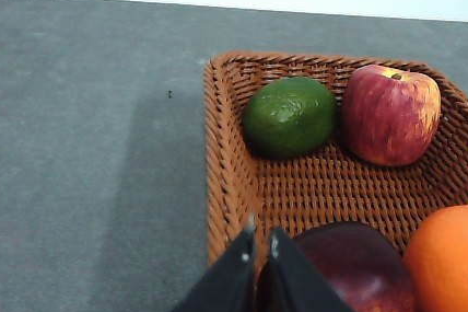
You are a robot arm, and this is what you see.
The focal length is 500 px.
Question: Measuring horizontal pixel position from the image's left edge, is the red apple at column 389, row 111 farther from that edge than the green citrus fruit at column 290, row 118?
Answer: Yes

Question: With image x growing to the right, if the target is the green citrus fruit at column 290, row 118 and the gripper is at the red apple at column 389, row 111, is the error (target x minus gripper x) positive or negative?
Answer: Negative

